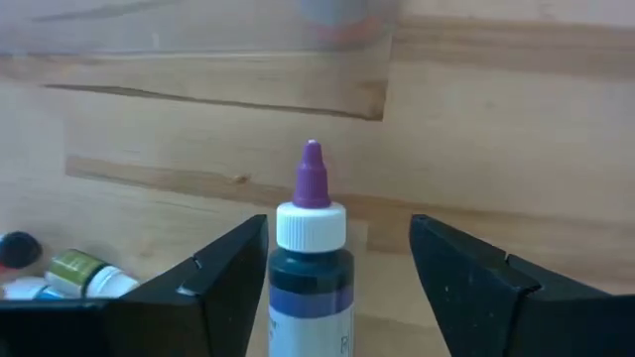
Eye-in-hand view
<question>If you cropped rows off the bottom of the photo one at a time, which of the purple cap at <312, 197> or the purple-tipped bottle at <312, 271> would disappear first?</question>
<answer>The purple-tipped bottle.</answer>
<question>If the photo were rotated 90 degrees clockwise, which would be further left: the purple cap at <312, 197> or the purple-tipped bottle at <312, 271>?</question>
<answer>The purple-tipped bottle.</answer>
